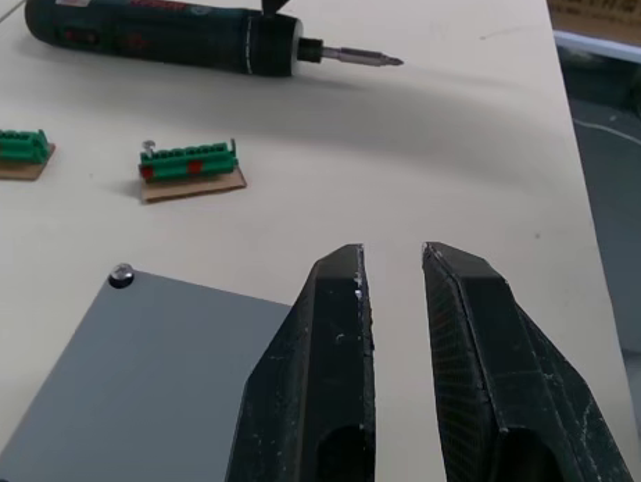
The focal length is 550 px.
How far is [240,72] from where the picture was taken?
0.339 metres

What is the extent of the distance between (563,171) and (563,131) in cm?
4.1

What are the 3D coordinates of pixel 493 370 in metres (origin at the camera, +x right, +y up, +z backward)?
(0.020, -0.015, -0.063)

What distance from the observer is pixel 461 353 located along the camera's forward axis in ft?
0.229

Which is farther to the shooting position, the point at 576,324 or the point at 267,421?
the point at 576,324

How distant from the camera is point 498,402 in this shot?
2.36 inches

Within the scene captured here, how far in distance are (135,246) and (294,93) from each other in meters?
0.143

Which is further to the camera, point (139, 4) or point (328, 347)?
point (139, 4)

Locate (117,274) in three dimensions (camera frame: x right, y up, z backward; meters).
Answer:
(-0.063, -0.010, -0.176)

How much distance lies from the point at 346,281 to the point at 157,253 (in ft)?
0.626

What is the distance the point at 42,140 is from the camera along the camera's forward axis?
0.274 metres

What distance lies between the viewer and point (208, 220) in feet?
0.876

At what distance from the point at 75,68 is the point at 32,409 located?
250 mm

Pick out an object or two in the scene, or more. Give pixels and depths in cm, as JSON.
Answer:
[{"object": "flat lid", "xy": [135, 400], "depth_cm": 15.2}, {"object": "screw", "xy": [121, 278], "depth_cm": 17.5}]

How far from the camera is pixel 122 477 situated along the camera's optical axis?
0.456 ft

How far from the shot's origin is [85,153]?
0.289 meters

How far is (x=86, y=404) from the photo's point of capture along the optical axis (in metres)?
0.150

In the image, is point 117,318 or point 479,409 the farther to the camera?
point 117,318
